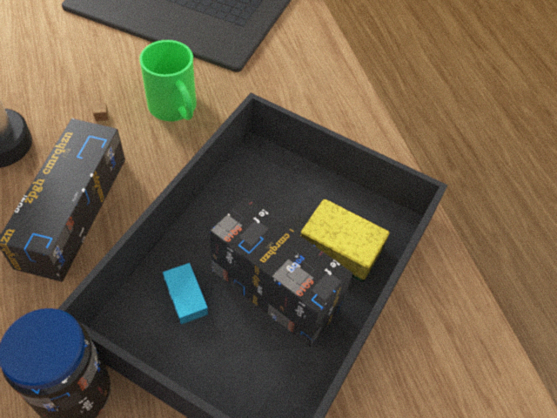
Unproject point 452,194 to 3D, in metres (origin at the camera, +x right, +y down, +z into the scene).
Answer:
(0.571, -0.047, 1.967)

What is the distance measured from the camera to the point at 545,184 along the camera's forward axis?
6.607 feet

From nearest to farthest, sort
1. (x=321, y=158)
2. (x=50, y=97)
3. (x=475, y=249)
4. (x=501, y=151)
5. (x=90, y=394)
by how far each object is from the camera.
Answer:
(x=90, y=394) < (x=321, y=158) < (x=50, y=97) < (x=475, y=249) < (x=501, y=151)

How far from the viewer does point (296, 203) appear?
32.82 inches

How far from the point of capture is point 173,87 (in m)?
0.854

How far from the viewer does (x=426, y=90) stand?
2.236 metres

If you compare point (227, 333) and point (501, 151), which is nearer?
point (227, 333)

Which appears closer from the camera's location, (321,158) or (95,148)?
(95,148)

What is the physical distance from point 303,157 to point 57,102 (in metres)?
0.386

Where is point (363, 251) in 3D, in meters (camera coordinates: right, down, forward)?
(0.106, 0.053, 0.748)

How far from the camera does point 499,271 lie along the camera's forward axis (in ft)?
5.948

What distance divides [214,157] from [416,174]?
27.1 centimetres

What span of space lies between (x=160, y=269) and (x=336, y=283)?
0.781 ft

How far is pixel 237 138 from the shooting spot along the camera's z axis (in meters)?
0.863

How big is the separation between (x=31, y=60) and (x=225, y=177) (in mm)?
393

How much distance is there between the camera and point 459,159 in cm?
205.3

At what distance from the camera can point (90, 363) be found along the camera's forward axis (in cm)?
58.3
